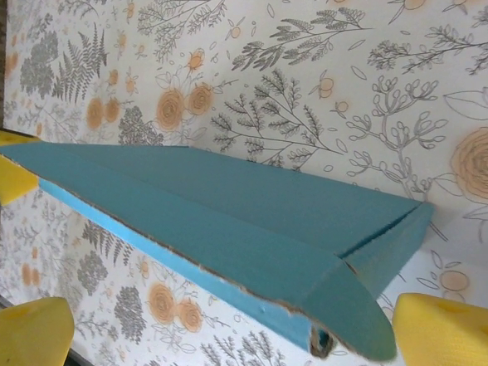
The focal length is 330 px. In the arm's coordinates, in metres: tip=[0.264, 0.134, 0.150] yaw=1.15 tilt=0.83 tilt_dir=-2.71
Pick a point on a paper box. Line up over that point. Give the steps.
Paper box: at (301, 250)
Spot straight below the gripper: (247, 305)
Gap right in the image ~ 0.018 m
Gap up in the image ~ 0.018 m
Image right, in the arm's axes = (cos(yaw), sin(yaw)) = (cos(1.15), sin(1.15)) = (0.408, 0.913)
Image up, in the arm's axes = (-sin(yaw), cos(yaw)) = (-0.913, 0.408)
Move = gap right * image right + gap up * image up = 0.018 * (0.408, 0.913) + 0.018 * (-0.913, 0.408) = (-0.009, 0.024) m
Target = tip + move = (0.264, 0.134) + (-0.009, 0.024) = (0.255, 0.158) m
Distance to move = sqrt((-0.009)**2 + 0.024**2) = 0.026 m
Lined up to begin with (within 0.02 m)? 0.026 >= 0.02, so no
